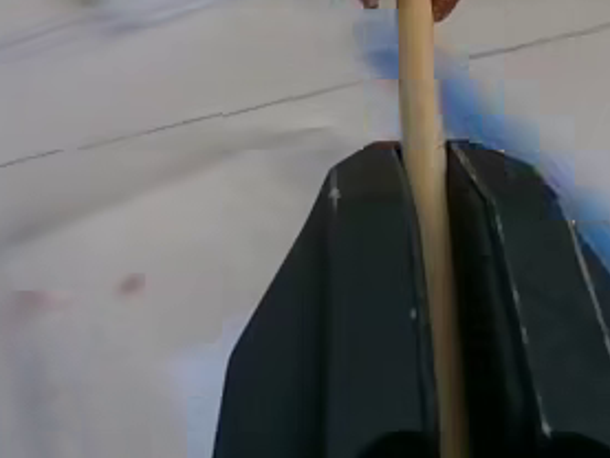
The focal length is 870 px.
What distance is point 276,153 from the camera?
283 mm

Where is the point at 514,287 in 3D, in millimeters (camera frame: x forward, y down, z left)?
(69, 5, -16)

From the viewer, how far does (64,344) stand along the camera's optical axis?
0.778 feet

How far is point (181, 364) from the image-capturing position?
0.747 ft

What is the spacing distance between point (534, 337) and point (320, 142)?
8.78 inches

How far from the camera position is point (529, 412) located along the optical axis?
6.1cm

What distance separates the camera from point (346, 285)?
70 millimetres

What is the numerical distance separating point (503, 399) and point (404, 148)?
0.03 meters

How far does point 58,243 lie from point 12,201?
28 mm

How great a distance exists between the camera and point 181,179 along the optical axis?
27.9cm

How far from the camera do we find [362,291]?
69 millimetres

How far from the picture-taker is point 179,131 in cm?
29.7

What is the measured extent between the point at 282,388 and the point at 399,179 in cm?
2.5

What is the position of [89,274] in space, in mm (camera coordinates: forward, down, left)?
(254, 12, 61)

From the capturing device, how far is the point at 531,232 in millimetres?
74

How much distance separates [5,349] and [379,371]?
196 mm

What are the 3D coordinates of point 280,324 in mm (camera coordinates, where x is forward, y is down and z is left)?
(71, 7, 2)
